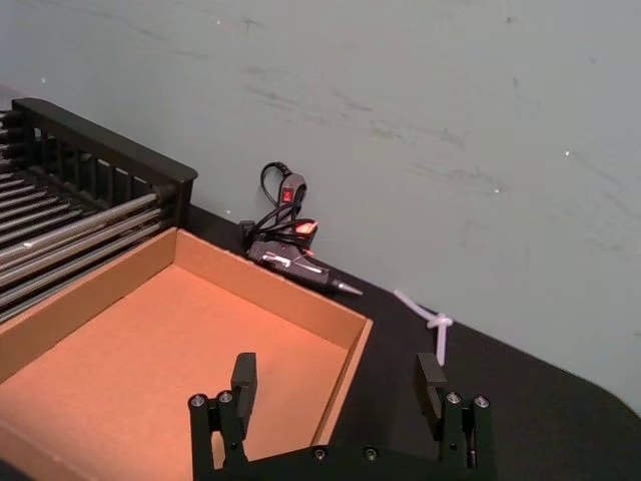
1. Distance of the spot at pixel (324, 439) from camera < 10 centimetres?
no
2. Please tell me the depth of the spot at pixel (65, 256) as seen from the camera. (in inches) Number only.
10.4
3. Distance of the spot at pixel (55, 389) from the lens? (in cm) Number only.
24.7
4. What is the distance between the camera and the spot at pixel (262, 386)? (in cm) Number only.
29.5
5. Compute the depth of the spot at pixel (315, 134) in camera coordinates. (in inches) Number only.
15.6
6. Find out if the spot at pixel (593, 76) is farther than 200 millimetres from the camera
yes
